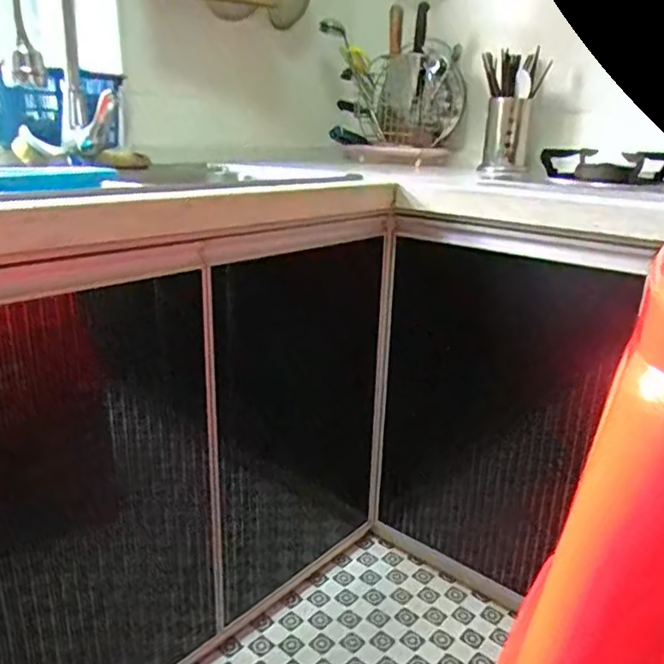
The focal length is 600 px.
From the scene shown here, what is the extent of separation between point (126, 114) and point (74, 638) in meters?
1.028

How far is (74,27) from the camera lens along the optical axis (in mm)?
1016

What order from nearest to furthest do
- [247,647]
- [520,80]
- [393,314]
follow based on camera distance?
[247,647] < [393,314] < [520,80]

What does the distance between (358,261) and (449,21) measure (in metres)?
0.803

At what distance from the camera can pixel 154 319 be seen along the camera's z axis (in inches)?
39.78

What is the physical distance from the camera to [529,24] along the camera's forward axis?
1.447 metres

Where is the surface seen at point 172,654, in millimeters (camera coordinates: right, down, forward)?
(-274, 554, 1033)

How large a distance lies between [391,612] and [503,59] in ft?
4.058

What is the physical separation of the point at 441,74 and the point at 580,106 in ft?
1.118

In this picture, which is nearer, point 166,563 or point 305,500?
point 166,563

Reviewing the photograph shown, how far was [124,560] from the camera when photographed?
102.0cm

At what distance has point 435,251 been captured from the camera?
112.6 cm

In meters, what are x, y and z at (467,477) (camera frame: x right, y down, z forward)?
(0.290, 0.312, 1.286)

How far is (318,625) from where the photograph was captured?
108.1 centimetres

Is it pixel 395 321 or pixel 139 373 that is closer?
pixel 139 373

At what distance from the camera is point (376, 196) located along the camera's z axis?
1048mm

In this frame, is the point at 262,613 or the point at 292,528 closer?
the point at 262,613

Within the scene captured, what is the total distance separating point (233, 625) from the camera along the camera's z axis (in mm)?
1017

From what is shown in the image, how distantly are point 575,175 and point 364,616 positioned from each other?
2.958ft

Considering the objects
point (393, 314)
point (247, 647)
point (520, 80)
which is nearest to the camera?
point (247, 647)

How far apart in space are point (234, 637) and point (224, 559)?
0.134m

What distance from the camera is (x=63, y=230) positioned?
0.633 meters

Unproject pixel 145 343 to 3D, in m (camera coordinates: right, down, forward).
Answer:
(-0.324, 0.020, 1.045)
